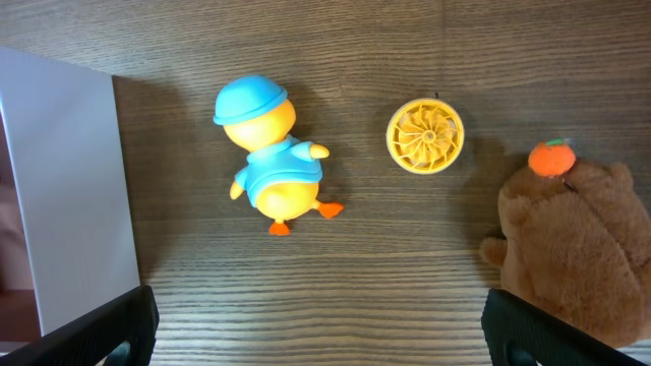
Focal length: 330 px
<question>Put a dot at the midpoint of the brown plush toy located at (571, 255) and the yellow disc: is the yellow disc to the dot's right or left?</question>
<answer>Left.</answer>
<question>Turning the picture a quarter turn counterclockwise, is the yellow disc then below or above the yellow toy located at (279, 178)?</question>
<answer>Above.</answer>
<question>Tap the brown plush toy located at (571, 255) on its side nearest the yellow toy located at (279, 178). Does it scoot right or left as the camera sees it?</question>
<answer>Right.</answer>
